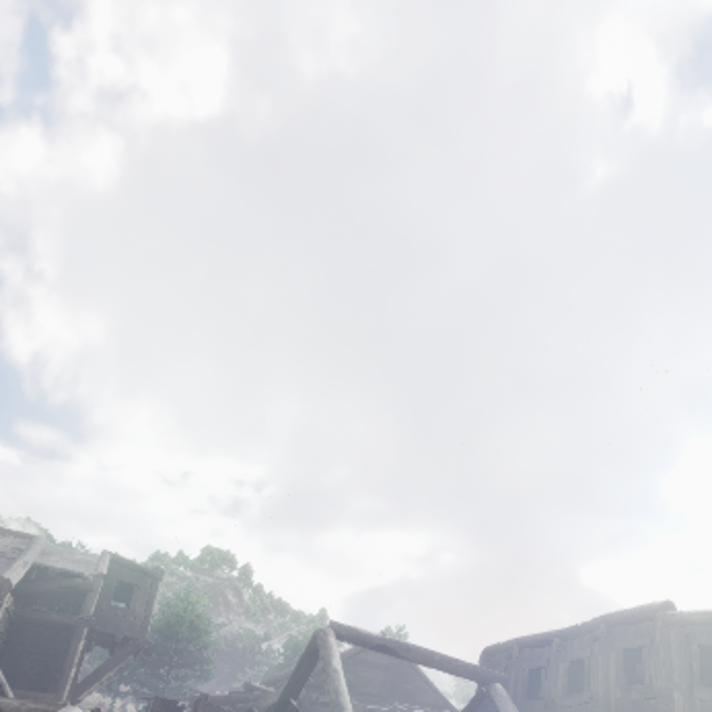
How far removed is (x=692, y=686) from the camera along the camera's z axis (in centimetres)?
1365

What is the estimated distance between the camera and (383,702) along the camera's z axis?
27727 millimetres

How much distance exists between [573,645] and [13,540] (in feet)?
71.2

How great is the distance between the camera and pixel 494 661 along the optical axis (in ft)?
68.5

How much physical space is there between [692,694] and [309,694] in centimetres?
1640

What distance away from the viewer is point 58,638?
26.1 meters

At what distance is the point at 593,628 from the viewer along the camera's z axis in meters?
16.8

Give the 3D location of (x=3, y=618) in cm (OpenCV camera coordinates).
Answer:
(-1170, 922, 2317)

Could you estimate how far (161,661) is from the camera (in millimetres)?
42617

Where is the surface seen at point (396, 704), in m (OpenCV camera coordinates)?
(1.85, 15.74, 27.30)

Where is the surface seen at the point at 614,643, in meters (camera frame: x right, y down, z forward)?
(6.92, 7.79, 15.84)

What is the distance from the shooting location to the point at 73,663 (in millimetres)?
23916

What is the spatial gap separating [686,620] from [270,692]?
21.2 metres

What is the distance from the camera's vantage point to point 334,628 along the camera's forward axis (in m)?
16.1

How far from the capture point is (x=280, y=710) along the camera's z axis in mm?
16917
